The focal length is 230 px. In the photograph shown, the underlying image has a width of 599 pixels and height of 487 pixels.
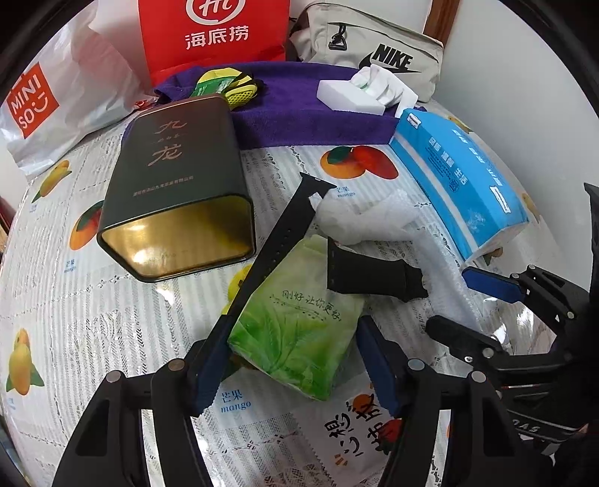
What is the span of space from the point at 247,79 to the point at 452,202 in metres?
0.283

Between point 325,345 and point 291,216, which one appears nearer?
point 325,345

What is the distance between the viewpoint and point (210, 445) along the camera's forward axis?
0.291ft

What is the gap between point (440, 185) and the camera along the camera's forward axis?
17.2 centimetres

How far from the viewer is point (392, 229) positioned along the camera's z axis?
0.159m

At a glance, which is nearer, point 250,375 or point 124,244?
point 124,244

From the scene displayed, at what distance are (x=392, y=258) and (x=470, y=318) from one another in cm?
8.5

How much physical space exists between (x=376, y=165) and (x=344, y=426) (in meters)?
0.222

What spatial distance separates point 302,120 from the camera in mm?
183

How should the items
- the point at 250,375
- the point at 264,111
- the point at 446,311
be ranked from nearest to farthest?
the point at 250,375
the point at 446,311
the point at 264,111

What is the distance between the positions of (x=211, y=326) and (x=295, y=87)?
0.338m

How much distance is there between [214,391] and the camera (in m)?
0.079

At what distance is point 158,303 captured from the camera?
12.5 centimetres

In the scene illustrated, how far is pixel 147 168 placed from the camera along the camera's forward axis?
0.302 ft

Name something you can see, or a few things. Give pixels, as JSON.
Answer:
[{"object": "clear bench cover", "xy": [517, 330]}]

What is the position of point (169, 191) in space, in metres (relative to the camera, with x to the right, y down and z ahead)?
(-0.055, -0.030, 0.087)

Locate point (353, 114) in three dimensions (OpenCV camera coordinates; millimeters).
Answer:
(57, -144, 189)

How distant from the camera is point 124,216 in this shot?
8.0 centimetres
